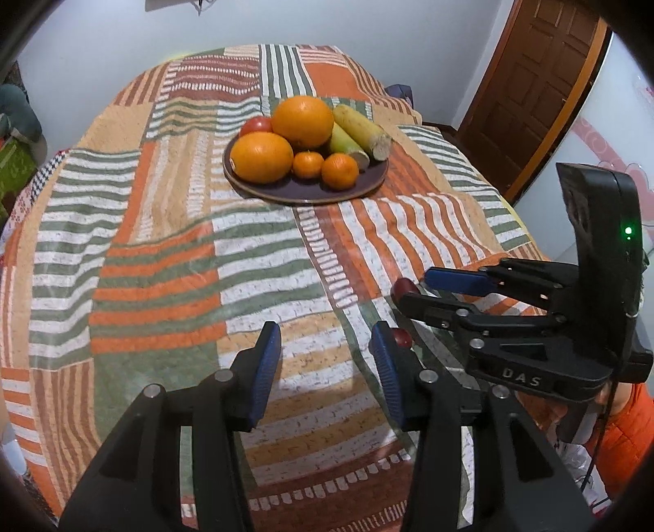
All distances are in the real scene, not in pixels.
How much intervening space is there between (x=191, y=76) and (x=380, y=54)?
4.399 feet

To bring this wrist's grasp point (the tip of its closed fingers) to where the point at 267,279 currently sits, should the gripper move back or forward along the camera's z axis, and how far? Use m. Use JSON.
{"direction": "forward", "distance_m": 0.052}

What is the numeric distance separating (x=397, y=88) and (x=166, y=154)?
1420 mm

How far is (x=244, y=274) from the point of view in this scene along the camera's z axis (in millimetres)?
183

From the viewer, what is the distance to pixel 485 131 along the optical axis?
1.54m

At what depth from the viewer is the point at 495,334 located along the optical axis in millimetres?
104

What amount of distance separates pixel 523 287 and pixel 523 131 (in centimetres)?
196.4

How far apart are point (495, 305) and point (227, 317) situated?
0.747 ft

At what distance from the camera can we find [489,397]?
6.1cm

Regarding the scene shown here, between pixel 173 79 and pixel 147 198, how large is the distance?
0.29 meters

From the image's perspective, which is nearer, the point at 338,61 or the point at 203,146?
the point at 203,146

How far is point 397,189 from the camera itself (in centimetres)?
26.8

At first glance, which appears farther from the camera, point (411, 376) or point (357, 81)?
point (357, 81)

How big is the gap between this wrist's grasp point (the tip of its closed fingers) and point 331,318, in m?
0.04

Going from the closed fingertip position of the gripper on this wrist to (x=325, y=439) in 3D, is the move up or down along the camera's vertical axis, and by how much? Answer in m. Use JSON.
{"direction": "down", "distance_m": 0.064}

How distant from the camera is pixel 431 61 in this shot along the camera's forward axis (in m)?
1.22

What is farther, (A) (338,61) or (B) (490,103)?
(B) (490,103)

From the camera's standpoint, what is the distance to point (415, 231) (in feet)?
0.76

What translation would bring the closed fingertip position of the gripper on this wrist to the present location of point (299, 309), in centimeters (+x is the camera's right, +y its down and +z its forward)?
(-1.9, -0.3, 4.0)

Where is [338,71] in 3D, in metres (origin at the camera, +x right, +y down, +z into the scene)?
(0.025, -0.452, 0.463)

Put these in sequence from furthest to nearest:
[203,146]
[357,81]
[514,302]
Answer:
[357,81] > [203,146] > [514,302]

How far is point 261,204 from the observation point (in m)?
0.23

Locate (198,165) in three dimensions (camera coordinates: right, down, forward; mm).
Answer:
(-148, -112, 243)

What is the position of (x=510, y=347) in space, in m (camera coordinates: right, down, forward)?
(0.084, 0.038, 0.088)

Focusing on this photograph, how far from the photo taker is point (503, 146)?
4.739 feet

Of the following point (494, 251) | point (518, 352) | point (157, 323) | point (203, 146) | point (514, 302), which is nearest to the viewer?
point (518, 352)

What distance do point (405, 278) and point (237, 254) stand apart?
5.29 inches
